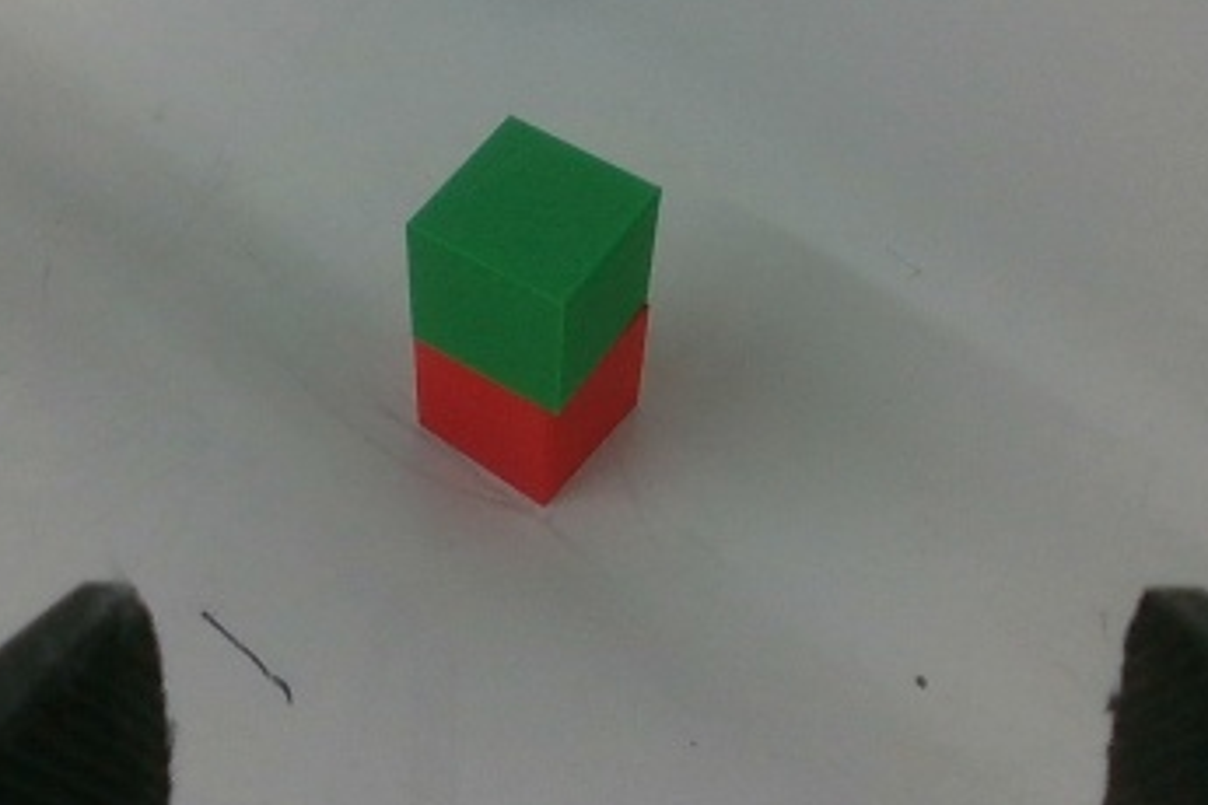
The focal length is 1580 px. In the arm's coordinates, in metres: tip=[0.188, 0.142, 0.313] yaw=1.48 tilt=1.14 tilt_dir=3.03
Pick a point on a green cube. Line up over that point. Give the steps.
Green cube: pixel (533, 232)
Going straight down, the gripper lands: below the picture
Error right in the picture ~ -0.004 m
Error up in the picture ~ 0.241 m
Picture right, in the arm's axes = (cos(yaw), sin(yaw)) = (cos(1.48), sin(1.48)) = (0.091, 0.996)
Picture up, in the arm's axes = (-sin(yaw), cos(yaw)) = (-0.996, 0.091)
Move = error right * picture right + error up * picture up = -0.004 * (0.091, 0.996) + 0.241 * (-0.996, 0.091) = (-0.240, 0.018) m
Goal = tip + move = (0.188, 0.142) + (-0.240, 0.018) = (-0.052, 0.160) m
Length of the move = sqrt((-0.240)**2 + 0.018**2) = 0.241 m
Already lined up (within 0.02 m)? 0.241 >= 0.02, so no
